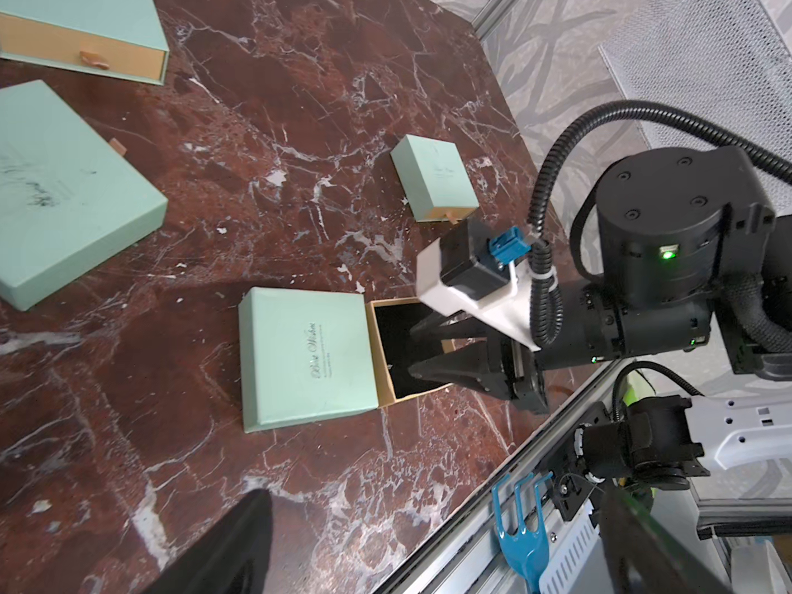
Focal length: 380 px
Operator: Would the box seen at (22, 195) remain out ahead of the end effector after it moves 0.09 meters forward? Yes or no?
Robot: yes
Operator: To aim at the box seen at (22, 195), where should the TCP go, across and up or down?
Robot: left by 0.224 meters; up by 0.042 meters
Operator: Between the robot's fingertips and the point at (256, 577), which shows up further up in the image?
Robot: the robot's fingertips
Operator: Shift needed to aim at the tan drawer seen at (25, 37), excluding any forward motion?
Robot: left by 0.264 meters; up by 0.118 meters
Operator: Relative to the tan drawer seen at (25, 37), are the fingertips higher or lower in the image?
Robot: lower
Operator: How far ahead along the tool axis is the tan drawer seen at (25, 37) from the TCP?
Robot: about 0.225 meters
